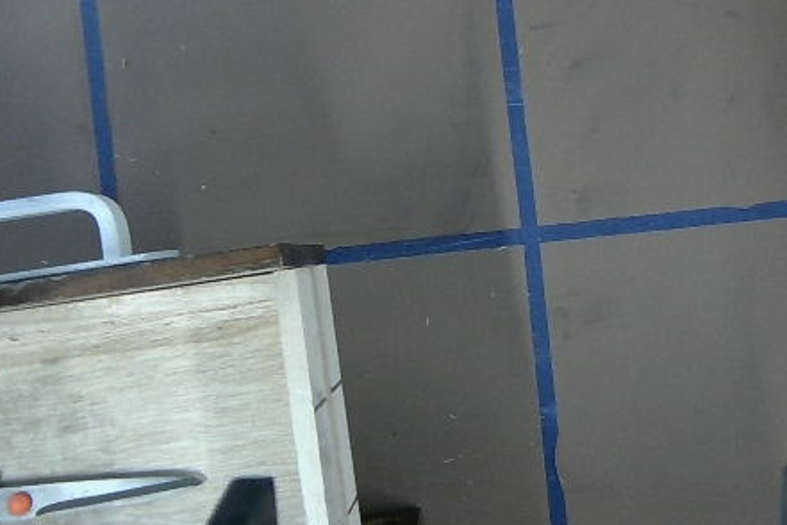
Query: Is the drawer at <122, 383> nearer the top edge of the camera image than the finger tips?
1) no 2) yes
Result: 2
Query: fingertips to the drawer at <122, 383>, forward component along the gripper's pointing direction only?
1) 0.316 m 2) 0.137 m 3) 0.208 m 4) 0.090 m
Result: 3
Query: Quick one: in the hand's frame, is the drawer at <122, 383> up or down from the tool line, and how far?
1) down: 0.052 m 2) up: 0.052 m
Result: 1
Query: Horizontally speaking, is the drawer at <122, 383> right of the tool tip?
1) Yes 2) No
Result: 2
